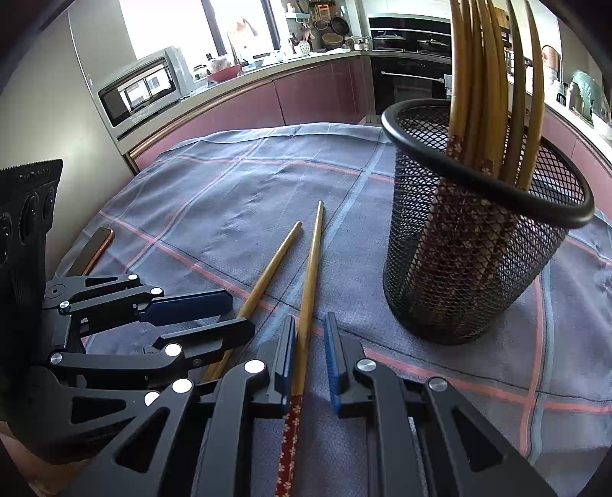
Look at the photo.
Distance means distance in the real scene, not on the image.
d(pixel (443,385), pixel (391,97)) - 239.6 cm
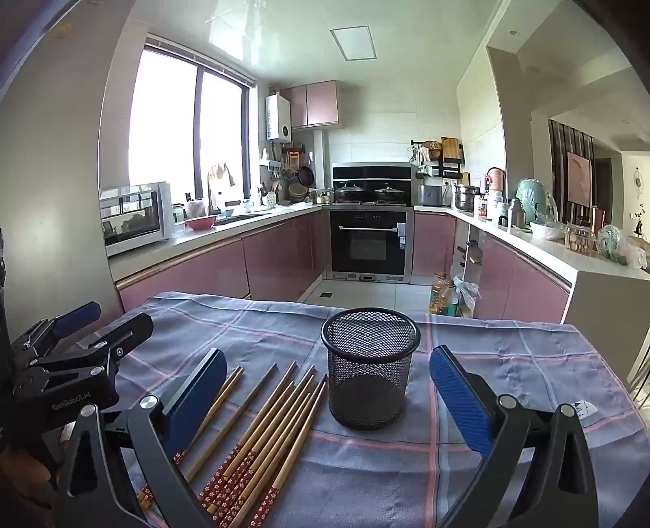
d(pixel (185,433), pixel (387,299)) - 217.0 cm
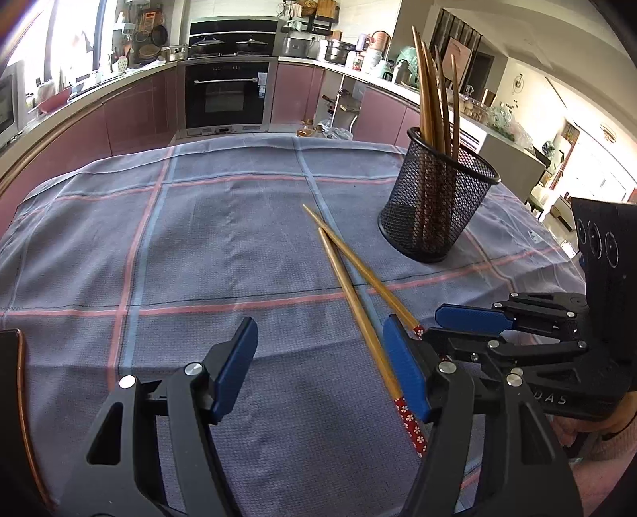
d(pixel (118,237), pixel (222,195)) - 10.8 cm
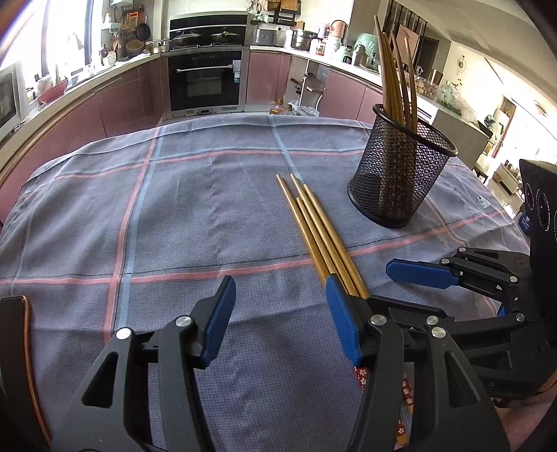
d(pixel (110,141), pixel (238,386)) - 35.8 cm
